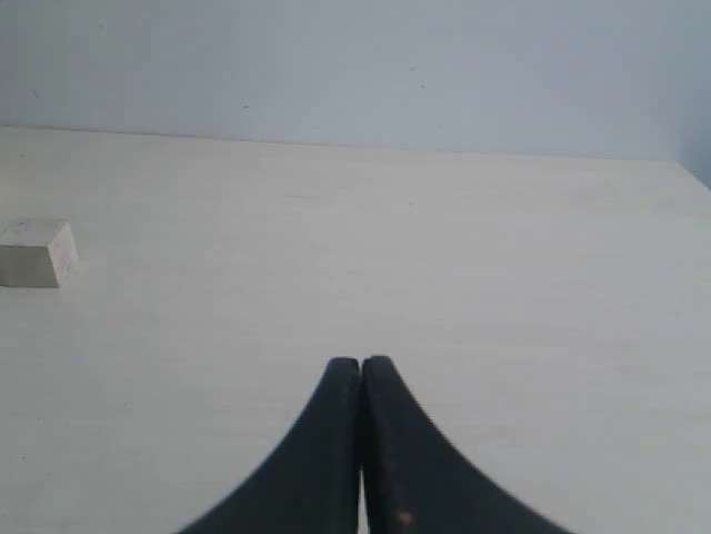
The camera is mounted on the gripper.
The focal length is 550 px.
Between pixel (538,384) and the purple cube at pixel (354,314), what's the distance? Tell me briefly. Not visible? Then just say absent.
absent
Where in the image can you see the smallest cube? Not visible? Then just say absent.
(38,253)
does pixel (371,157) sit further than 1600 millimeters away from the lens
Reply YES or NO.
NO
